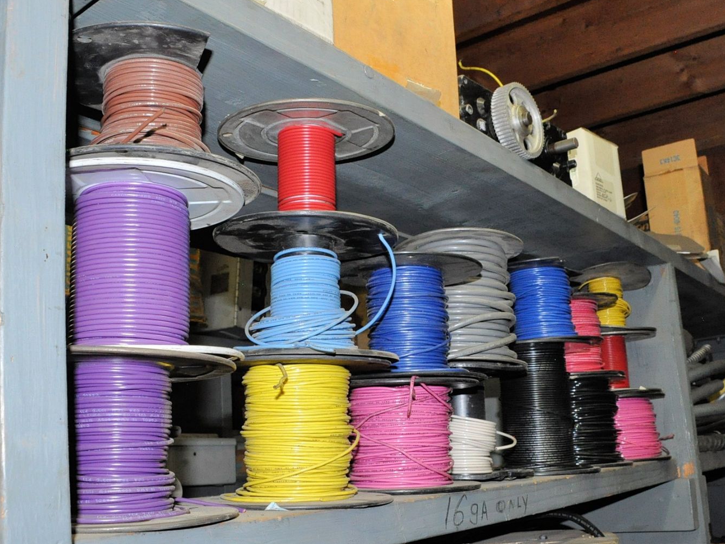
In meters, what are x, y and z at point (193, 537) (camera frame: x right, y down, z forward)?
(-0.21, 0.33, 1.02)

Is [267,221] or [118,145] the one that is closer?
[118,145]

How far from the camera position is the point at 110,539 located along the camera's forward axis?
931 mm

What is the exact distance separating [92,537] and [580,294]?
1.79m

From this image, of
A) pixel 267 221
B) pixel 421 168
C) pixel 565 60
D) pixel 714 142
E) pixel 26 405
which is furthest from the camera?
pixel 714 142

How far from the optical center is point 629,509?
2.83m

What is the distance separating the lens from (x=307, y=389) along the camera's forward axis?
4.57 ft

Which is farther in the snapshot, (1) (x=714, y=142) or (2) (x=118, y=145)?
(1) (x=714, y=142)

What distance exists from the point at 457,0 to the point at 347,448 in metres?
2.85

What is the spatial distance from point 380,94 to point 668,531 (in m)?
2.11

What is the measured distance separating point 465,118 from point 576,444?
3.27 ft

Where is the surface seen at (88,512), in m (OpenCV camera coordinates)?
(-0.35, 0.31, 1.04)

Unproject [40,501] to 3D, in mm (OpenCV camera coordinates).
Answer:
(-328, 234, 833)

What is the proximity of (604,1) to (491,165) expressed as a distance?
243cm

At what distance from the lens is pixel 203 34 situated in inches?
46.0

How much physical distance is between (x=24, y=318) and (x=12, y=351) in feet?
0.12

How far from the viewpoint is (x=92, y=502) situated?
3.42ft

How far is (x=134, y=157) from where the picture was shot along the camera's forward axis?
117 cm

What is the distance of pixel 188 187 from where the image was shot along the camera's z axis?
1310 millimetres

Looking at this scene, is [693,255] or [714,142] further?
[714,142]

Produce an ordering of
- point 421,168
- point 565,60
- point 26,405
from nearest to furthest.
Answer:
1. point 26,405
2. point 421,168
3. point 565,60

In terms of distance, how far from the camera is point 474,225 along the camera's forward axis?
224cm

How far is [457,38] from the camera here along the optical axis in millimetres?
3829
